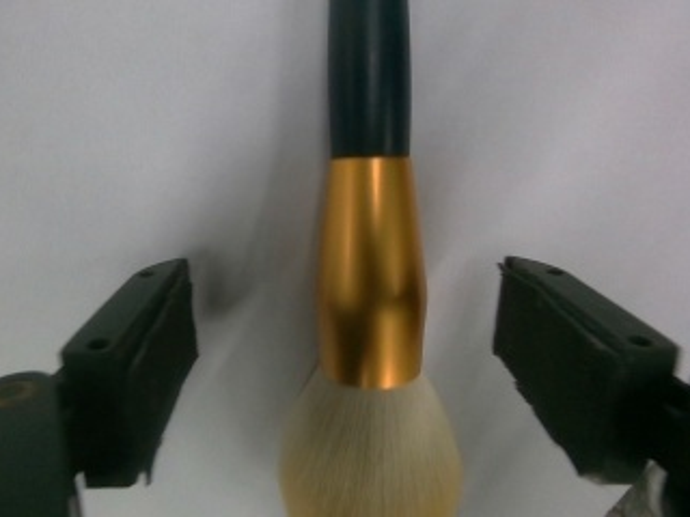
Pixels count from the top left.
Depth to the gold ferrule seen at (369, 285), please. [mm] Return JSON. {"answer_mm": 100}
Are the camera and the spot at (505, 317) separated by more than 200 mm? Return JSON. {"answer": false}
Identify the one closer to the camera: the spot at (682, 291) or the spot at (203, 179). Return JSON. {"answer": "spot at (203, 179)"}
